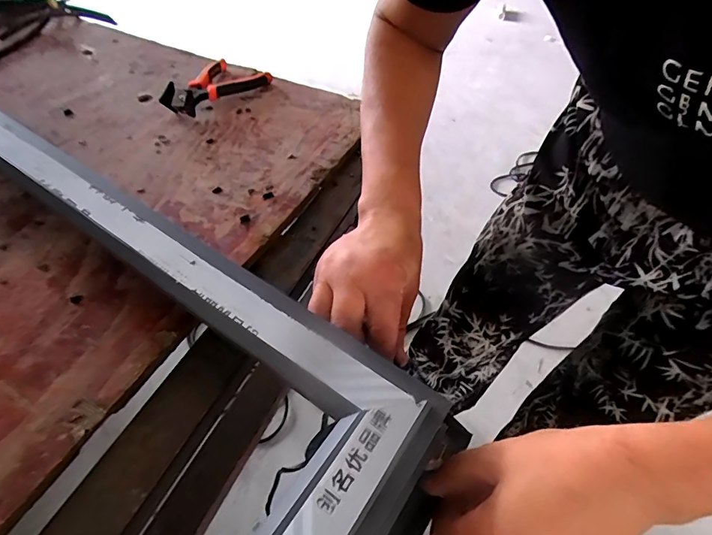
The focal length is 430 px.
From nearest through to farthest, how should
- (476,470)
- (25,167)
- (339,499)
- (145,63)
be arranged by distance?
(339,499) < (476,470) < (25,167) < (145,63)

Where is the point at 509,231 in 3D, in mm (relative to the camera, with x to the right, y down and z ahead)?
(194, -46, 547)

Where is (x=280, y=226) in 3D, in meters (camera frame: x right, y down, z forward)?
(-0.082, -0.044, 0.461)

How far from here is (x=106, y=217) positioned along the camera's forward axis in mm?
334

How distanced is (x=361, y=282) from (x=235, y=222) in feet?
0.679

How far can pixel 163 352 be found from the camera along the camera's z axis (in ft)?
1.139

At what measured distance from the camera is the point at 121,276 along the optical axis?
39.2 cm

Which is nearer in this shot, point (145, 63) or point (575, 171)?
point (575, 171)

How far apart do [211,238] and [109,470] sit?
8.75 inches

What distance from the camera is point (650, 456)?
215mm

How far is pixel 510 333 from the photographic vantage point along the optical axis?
608 millimetres

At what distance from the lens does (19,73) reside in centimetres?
63.0

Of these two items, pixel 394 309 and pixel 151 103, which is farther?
pixel 151 103

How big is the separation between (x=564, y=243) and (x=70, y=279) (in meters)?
0.520

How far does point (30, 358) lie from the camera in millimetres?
335

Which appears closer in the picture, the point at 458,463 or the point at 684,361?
the point at 458,463

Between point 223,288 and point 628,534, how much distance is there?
270 mm

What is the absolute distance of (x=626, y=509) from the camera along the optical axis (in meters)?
0.218

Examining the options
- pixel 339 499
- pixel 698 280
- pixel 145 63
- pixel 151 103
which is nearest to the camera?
pixel 339 499

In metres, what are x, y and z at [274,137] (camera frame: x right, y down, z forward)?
(-0.110, -0.173, 0.569)

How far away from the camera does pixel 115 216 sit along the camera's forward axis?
335 millimetres

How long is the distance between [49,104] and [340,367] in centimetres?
60.0

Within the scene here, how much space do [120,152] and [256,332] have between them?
0.397 m
